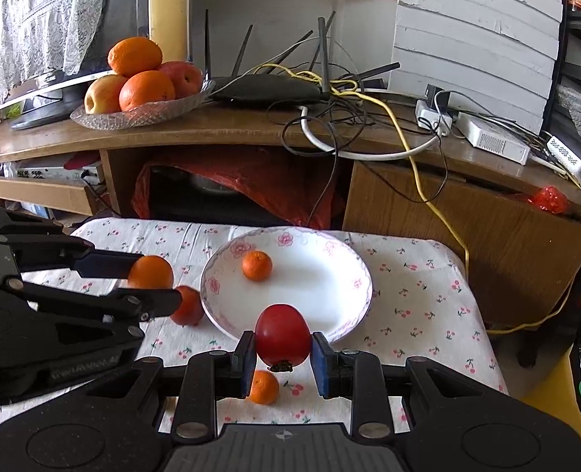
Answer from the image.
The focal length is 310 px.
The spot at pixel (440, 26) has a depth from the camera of 494 millimeters.
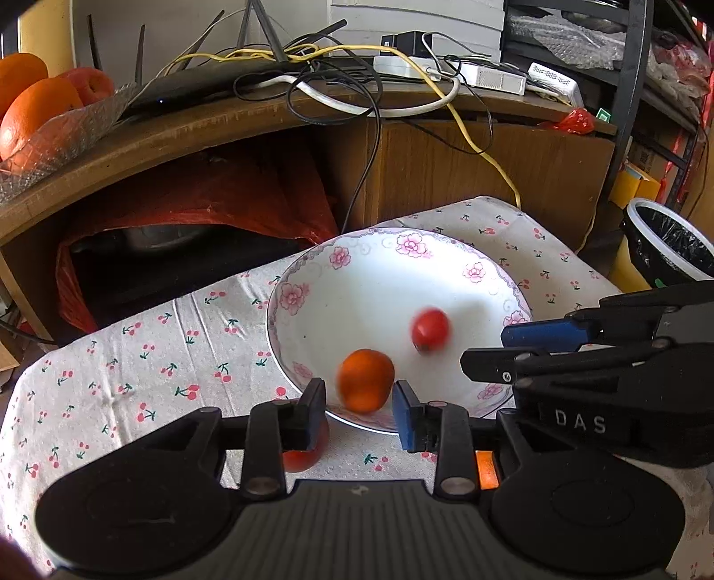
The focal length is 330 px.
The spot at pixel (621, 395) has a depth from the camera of 70 millimeters.
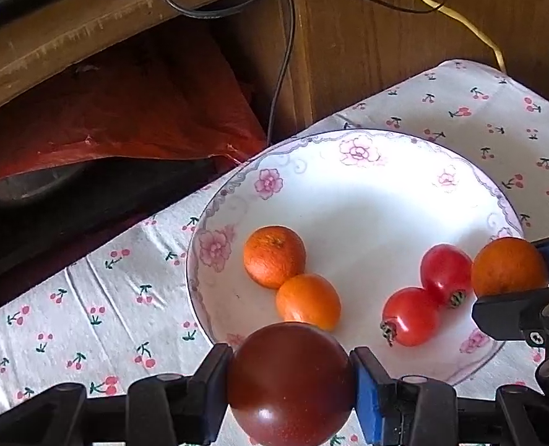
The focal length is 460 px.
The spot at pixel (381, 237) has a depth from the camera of 272 millimeters.
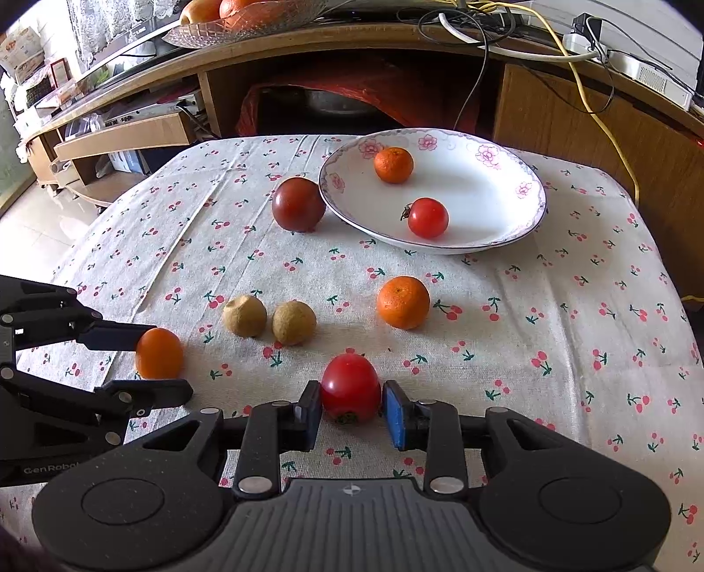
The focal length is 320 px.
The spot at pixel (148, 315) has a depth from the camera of 209 millimeters.
